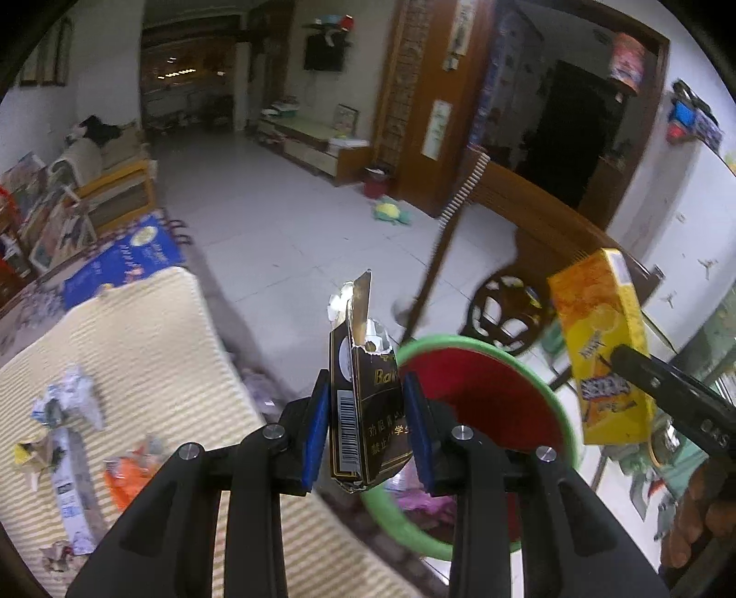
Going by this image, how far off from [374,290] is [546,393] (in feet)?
4.142

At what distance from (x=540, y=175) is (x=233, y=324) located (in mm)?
3714

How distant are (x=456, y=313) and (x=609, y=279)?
141.2cm

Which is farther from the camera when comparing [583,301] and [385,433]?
[583,301]

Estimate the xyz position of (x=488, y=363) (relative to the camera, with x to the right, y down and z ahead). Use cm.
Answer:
(14.9, 6.6, 32.5)

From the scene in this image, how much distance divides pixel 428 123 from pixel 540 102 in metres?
1.834

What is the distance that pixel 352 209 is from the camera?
208.0 cm

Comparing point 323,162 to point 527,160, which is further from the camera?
point 527,160

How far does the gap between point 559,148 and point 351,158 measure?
2516 millimetres

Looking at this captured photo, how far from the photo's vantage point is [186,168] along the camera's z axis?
7.878 feet

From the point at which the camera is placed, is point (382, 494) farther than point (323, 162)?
No

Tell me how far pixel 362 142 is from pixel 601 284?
255.1 cm

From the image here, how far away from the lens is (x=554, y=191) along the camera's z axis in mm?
2693

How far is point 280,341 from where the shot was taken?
1.200 meters

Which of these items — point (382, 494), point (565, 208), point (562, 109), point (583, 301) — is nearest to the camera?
point (583, 301)

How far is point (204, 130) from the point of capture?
11.966ft

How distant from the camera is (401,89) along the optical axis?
1.718 metres

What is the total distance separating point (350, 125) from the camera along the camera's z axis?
231.7cm

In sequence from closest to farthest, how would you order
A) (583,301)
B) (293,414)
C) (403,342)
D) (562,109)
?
(293,414) < (583,301) < (403,342) < (562,109)

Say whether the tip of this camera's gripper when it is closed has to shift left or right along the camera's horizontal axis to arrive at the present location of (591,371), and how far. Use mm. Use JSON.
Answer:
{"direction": "right", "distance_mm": 151}

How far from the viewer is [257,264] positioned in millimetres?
1508

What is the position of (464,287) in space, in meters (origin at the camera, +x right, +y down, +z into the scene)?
(0.591, -0.141, 1.660)

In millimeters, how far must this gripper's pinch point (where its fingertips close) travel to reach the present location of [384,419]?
28

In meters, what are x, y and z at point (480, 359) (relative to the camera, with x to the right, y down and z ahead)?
(0.138, 0.061, 0.324)

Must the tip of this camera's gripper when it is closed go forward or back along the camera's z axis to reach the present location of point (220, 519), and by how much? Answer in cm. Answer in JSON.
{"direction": "forward", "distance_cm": 2.3}

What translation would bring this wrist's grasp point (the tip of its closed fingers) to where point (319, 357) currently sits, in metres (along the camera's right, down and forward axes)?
(-0.208, 0.166, 1.050)

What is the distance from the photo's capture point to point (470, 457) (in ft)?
0.219
